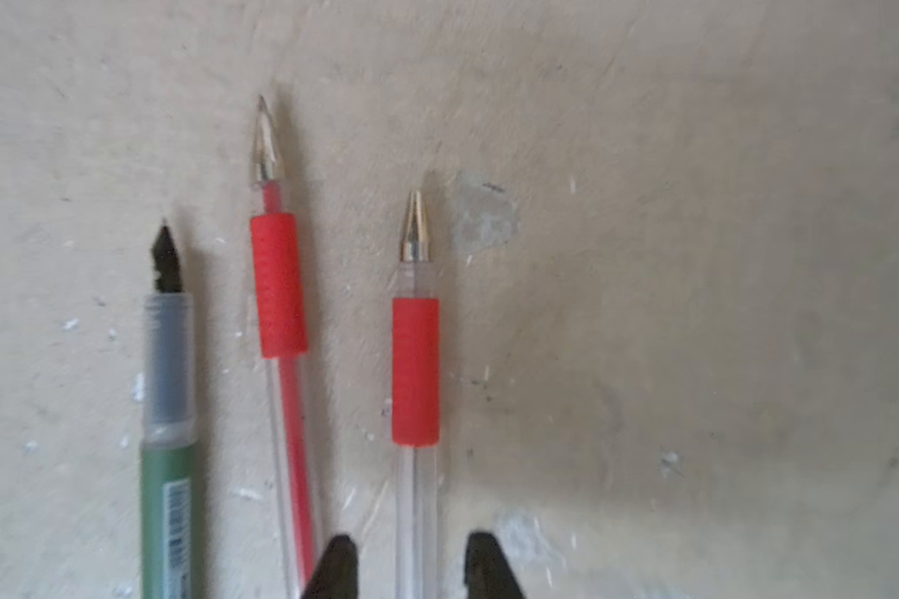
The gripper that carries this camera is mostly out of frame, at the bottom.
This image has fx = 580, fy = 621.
Specify the displacement of the fingertips to the uncapped red-grip pen seen at (415, 370), resolved along the gripper's left-right, up-down and forward-back axes. [mm] -> The uncapped red-grip pen seen at (415, 370) is 1 mm right, 10 mm up and 36 mm forward.
How far forward along the gripper's axis does the uncapped dark green pen seen at (166, 531) sit relative to the gripper's fingertips in mm? -> 20 mm ahead.
Relative to my fingertips, how far to the side is the uncapped dark green pen seen at (166, 531) in mm? -> It's 50 mm left.
